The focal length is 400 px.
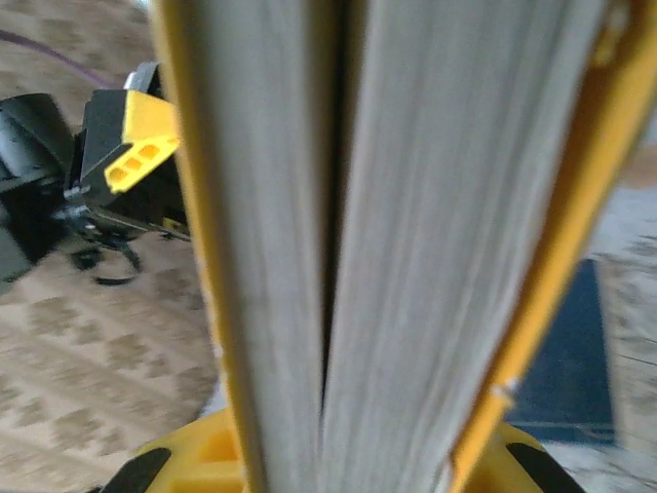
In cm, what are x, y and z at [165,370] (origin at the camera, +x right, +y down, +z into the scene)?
(-31.1, 23.3, 74.8)

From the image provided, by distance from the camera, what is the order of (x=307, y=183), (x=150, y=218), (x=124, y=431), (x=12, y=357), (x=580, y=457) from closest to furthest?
(x=307, y=183) → (x=580, y=457) → (x=150, y=218) → (x=12, y=357) → (x=124, y=431)

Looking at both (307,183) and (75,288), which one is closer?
(307,183)

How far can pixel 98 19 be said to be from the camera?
753 mm

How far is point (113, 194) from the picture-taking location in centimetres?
24.0

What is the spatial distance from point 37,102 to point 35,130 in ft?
0.07

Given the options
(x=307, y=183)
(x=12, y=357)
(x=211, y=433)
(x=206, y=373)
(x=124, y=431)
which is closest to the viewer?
(x=307, y=183)

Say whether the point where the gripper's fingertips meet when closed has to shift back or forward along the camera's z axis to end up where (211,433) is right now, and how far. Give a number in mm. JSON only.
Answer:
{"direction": "back", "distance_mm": 27}

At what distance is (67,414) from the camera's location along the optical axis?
66.0 cm

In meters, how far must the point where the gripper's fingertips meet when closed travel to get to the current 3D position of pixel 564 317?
0.25

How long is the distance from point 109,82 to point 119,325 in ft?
1.49

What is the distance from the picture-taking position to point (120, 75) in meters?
0.76

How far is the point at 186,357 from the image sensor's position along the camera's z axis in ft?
2.53

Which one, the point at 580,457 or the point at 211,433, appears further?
the point at 580,457

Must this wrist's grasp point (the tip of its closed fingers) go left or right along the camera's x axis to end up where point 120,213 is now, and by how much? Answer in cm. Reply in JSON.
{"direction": "left", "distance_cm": 13.9}

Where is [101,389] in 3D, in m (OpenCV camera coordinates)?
(-0.401, 0.249, 0.690)

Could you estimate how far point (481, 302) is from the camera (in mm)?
46

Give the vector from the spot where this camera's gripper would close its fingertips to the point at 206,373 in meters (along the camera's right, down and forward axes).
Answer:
(-0.247, 0.215, 0.694)

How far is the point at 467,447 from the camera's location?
53 millimetres

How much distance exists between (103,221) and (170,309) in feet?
1.69

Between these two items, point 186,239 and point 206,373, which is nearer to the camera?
point 186,239

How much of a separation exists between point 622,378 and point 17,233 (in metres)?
0.42

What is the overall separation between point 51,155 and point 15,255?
7.9 centimetres

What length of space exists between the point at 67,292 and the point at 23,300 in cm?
6.1

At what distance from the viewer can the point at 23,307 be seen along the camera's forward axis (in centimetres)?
64.6

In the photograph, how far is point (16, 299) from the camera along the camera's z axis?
642 mm

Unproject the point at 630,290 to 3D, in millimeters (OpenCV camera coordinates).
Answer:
(200, 29, 264)
